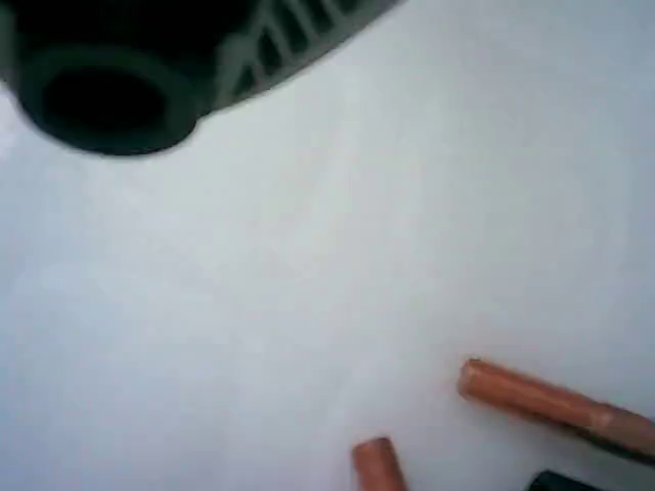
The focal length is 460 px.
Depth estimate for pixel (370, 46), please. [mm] Looking through the camera, pixel (370, 46) is about 206 mm away.
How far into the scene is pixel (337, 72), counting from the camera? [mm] Relative to the camera, pixel (337, 72) sits at a depth of 209 mm.
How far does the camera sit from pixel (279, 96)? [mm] The distance between the lens and pixel (279, 96) is 211 mm.
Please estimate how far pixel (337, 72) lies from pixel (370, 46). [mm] The direct distance between pixel (337, 72) and pixel (370, 46) works out to 18 mm.
